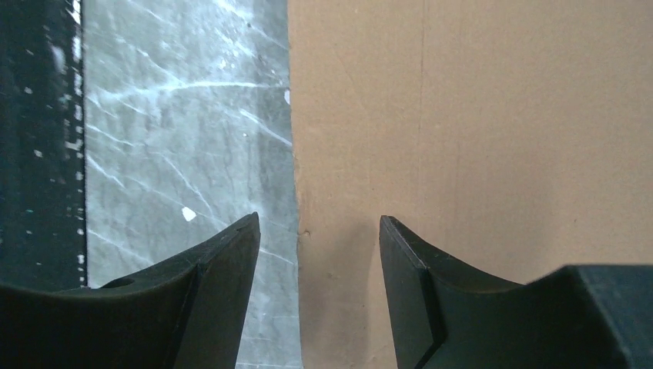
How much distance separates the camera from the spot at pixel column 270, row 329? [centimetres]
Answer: Roughly 24.8 centimetres from the viewpoint.
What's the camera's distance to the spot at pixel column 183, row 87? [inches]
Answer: 8.5 inches, roughly.
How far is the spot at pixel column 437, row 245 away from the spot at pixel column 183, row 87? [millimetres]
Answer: Looks like 183 millimetres.
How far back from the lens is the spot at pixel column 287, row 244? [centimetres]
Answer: 23.5 centimetres or so.
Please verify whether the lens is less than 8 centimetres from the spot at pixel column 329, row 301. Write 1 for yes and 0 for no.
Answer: 0
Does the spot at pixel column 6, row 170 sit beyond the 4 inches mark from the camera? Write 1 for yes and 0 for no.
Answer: 1
